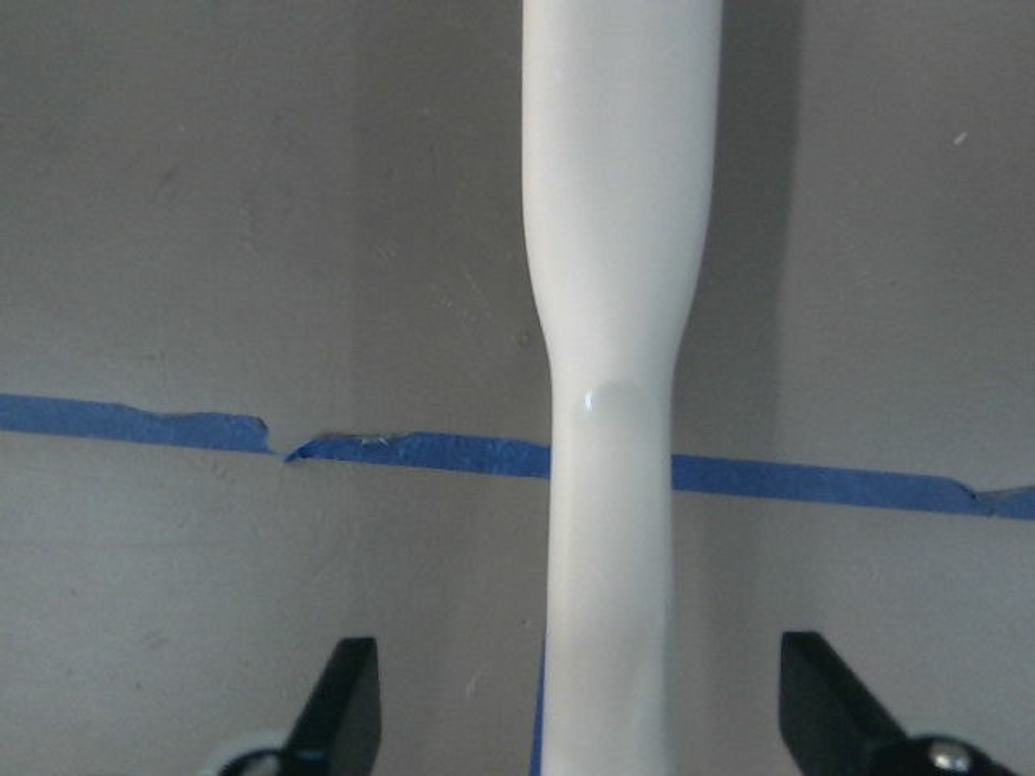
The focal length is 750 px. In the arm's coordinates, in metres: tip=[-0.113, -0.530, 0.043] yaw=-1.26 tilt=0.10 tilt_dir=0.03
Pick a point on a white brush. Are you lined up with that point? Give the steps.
White brush: at (620, 71)
Spot straight below the gripper: (576, 660)
Offset right in the picture: about 0.010 m
Offset up in the picture: about 0.119 m
Picture right, in the arm's axes = (cos(yaw), sin(yaw)) = (cos(-1.26), sin(-1.26)) = (0.306, -0.952)
Picture up, in the arm's axes = (-sin(yaw), cos(yaw)) = (0.952, 0.306)
Move = offset right * picture right + offset up * picture up = 0.010 * (0.306, -0.952) + 0.119 * (0.952, 0.306) = (0.116, 0.027) m
Target = tip + move = (-0.113, -0.530) + (0.116, 0.027) = (0.003, -0.503) m
Distance to move = sqrt(0.116^2 + 0.027^2) = 0.119 m
Lined up (within 0.02 m)? 0.119 >= 0.02, so no
